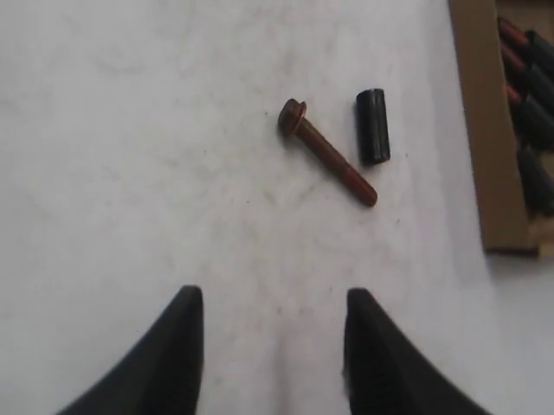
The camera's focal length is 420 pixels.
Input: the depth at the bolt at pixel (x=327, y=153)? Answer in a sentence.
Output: The z-distance from the camera to the bolt at pixel (x=327, y=153) is 22 centimetres.
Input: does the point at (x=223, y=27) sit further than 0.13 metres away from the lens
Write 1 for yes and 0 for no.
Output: 1
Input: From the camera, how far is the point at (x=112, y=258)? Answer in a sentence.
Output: Measured from the camera, the point at (x=112, y=258) is 19 centimetres away.
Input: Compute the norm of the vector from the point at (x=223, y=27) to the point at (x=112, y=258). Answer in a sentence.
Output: The Euclidean distance from the point at (x=223, y=27) to the point at (x=112, y=258) measures 12 centimetres.
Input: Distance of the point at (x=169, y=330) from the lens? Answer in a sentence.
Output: Looking through the camera, the point at (x=169, y=330) is about 10 centimetres away.
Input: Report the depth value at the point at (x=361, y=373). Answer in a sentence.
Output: The estimated depth of the point at (x=361, y=373) from the camera is 11 centimetres.
